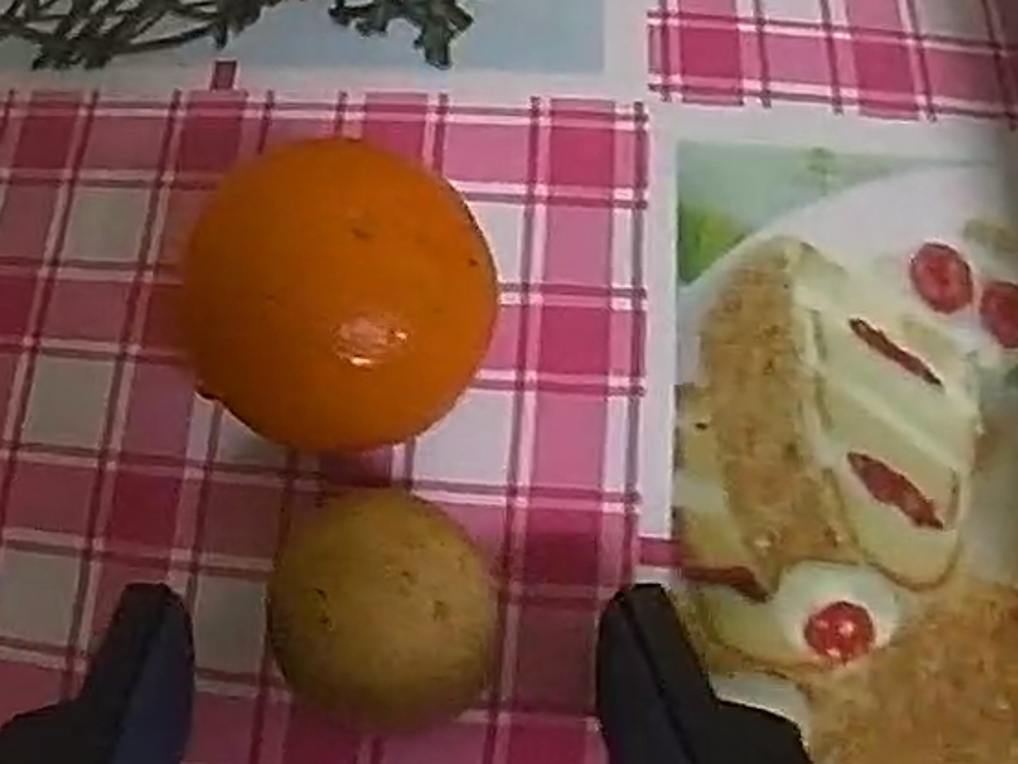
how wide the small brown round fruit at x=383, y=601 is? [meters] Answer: Around 0.024 m
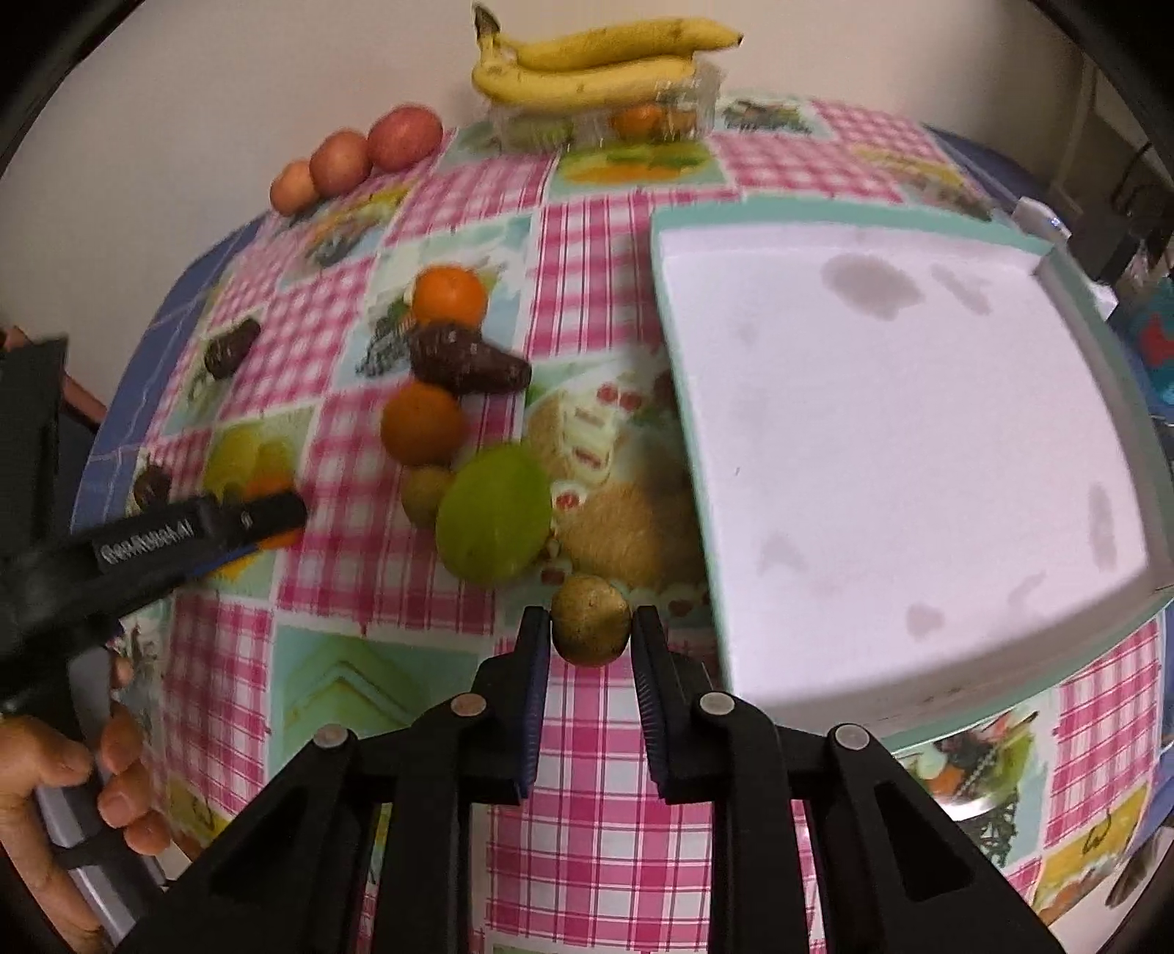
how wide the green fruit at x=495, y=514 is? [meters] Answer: Around 0.037 m
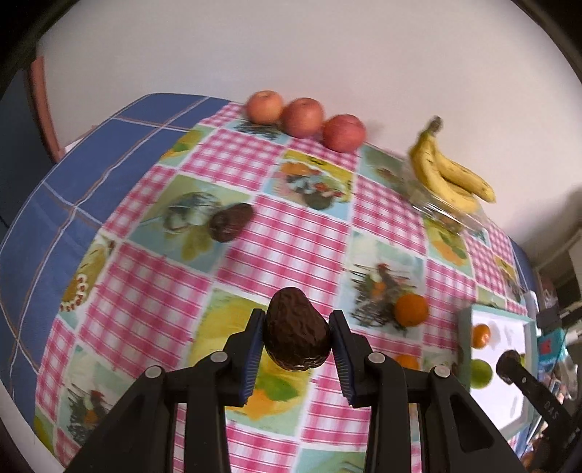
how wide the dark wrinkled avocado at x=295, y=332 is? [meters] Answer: Around 0.032 m
